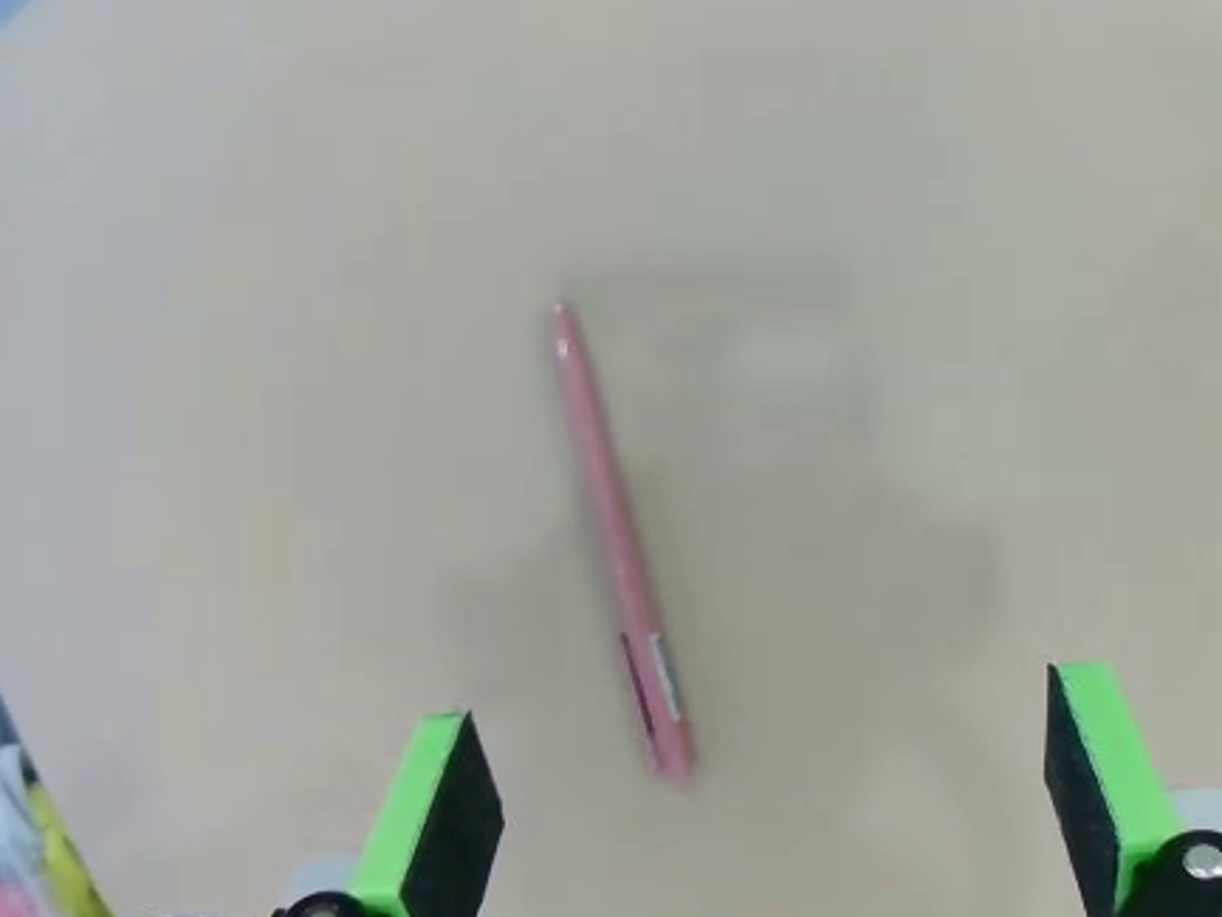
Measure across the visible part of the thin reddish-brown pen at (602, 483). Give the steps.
Physical span ≈ 14.4 cm
Edges: (556, 303), (677, 776)
Span in pixels = √((677 - 556)² + (776 - 303)²) = 488 px
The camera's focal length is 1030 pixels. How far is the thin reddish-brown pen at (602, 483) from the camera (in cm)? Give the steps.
Distance from the camera = focal length × physical span / span in pixels = 1030 × 14.4 / 488 = 30.4 cm
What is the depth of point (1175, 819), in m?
0.103
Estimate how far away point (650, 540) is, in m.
0.297
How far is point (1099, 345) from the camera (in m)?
0.291
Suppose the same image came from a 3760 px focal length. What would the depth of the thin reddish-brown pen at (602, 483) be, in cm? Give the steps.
Distance from the camera = focal length × physical span / span in pixels = 3760 × 14.4 / 488 = 111.0 cm
